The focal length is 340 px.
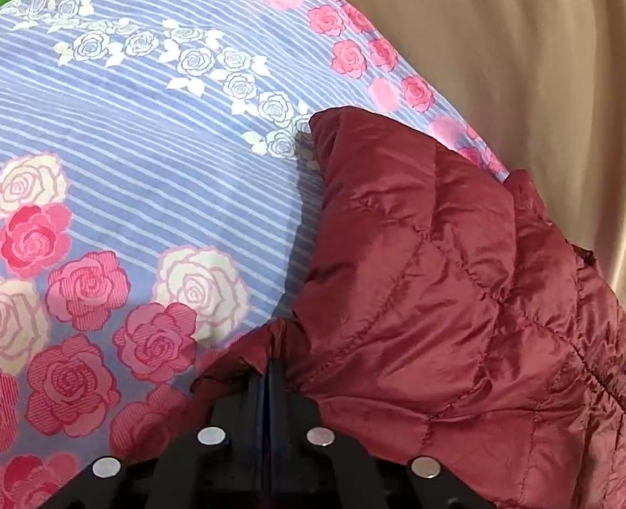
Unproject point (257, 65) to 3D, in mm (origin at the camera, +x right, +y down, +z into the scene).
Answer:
(-34, -133, 211)

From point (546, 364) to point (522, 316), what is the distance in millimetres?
35

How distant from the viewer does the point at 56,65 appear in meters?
0.145

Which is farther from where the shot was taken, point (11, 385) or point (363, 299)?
point (363, 299)

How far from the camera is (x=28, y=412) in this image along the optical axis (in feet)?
0.225

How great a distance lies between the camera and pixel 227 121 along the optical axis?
0.631 feet

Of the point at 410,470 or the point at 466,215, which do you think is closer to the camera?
the point at 410,470

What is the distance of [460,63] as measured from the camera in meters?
0.262

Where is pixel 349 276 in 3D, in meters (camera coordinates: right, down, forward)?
(0.014, 0.008, 0.132)

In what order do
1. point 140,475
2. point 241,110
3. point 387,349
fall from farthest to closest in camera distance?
point 241,110 > point 387,349 > point 140,475

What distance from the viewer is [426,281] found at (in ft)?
0.489

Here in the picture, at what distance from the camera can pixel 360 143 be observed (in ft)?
0.584

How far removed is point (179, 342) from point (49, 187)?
0.089 m

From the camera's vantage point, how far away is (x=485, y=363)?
15.1 centimetres

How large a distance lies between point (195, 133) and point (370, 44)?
197 mm

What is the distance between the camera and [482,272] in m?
0.171

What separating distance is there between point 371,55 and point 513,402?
28.7 centimetres

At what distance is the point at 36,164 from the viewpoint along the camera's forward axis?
4.48 inches

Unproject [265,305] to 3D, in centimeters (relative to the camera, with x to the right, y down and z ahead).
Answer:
(-2.0, 2.1, 14.1)

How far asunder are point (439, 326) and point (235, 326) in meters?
0.089

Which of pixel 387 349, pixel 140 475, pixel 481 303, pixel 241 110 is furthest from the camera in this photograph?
pixel 241 110

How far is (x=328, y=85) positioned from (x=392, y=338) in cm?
20.0

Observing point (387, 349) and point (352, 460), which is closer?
point (352, 460)
